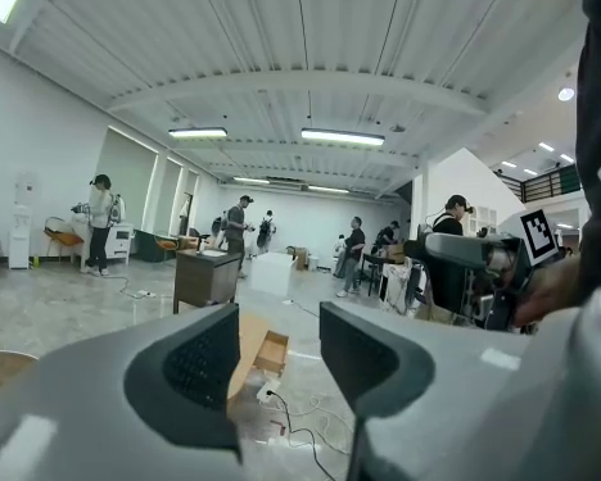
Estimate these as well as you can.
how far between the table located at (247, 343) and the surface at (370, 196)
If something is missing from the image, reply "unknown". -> 15.7 feet
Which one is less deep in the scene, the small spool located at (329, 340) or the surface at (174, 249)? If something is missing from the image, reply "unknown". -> unknown
